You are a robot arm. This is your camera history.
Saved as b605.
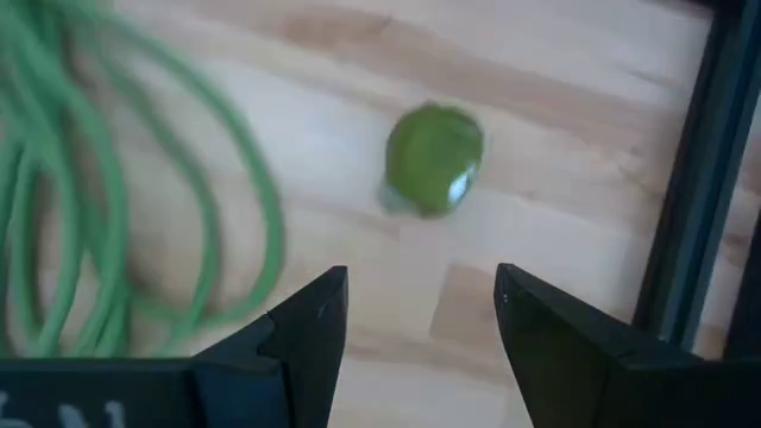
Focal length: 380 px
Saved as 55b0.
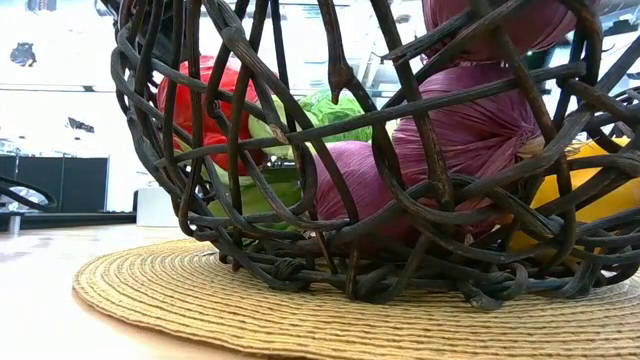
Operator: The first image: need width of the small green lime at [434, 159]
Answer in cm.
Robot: 4.7 cm
